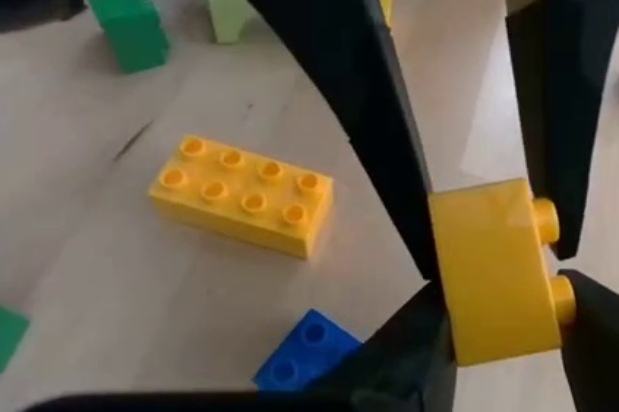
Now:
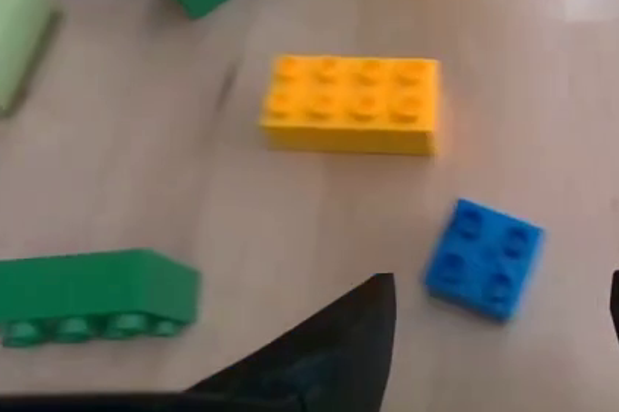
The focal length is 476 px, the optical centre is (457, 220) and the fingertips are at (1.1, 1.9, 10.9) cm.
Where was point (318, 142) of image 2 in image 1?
[199, 221]
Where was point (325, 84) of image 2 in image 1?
[222, 173]
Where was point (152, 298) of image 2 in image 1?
out of view
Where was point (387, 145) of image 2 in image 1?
[265, 240]
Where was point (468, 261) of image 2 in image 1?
[296, 374]
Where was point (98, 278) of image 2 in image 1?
out of view
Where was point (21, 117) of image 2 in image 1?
out of view
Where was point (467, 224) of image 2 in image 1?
[308, 337]
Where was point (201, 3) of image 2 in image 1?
[134, 62]
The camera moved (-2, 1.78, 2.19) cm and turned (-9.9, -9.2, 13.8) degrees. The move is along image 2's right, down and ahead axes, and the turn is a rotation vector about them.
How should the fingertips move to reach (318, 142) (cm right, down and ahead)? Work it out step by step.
Same point in image 1: (199, 221)
Lens distortion: small
Corrected for the turn = (199, 221) rotated by (9.9, 9.2, -13.8) degrees = (287, 191)
Parallax in y = 191 - 142 = 49 px
Pixels from centre = 191 - 220 = -29 px
Depth = (focal length * move down - pixels from centre * move ahead) / parallax = (476 * 1.78 - (-29) * 2.19) / 49 = (847.28 - (-63.51)) / 49 = 910.79 / 49 = 18.6 cm
Right of the camera = (x - centre x) * depth / focal length = (318 - 457) * 18.6 / 476 = -5.4 cm
Down from the camera = (y - centre y) * depth / focal length = (142 - 220) * 18.6 / 476 = -3.0 cm
From the fingertips = (right, down, depth) - fingertips = (-5.4, -3.0, 18.6) - (1.1, 1.9, 10.9) = (-6.5, -4.9, 7.7) cm
Between the fingers? no
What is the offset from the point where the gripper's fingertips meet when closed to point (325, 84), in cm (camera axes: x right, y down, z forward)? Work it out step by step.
Same point in image 1: (222, 173)
Lens distortion: small
Corrected for the turn = (222, 173) rotated by (9.9, 9.2, -13.8) degrees = (293, 141)
Parallax in y = 141 - 84 = 57 px
Pixels from centre = 141 - 220 = -79 px
Depth = (focal length * move down - pixels from centre * move ahead) / parallax = (476 * 1.78 - (-79) * 2.19) / 57 = (847.28 - (-173.01)) / 57 = 1020.29 / 57 = 17.9 cm
Right of the camera = (x - centre x) * depth / focal length = (325 - 457) * 17.9 / 476 = -5.0 cm
Down from the camera = (y - centre y) * depth / focal length = (84 - 220) * 17.9 / 476 = -5.1 cm
From the fingertips = (right, down, depth) - fingertips = (-5.0, -5.1, 17.9) - (1.1, 1.9, 10.9) = (-6.1, -7.0, 7.0) cm
Between the fingers? no
